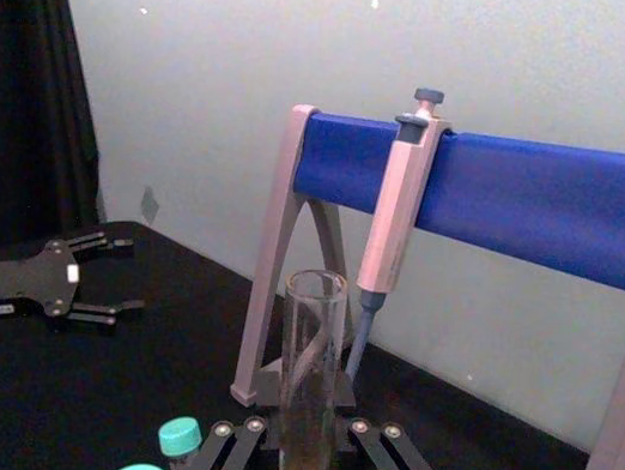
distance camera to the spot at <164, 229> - 85 cm.
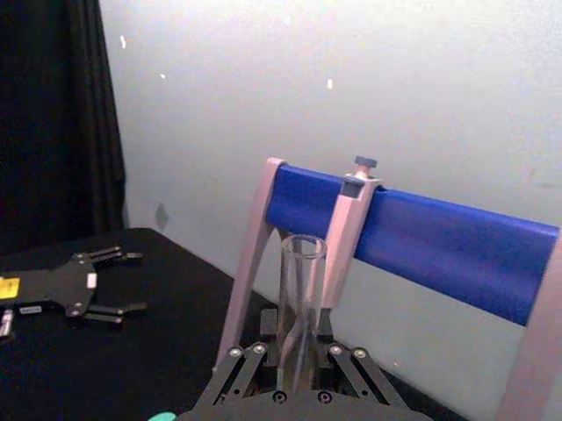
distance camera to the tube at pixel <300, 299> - 13 cm.
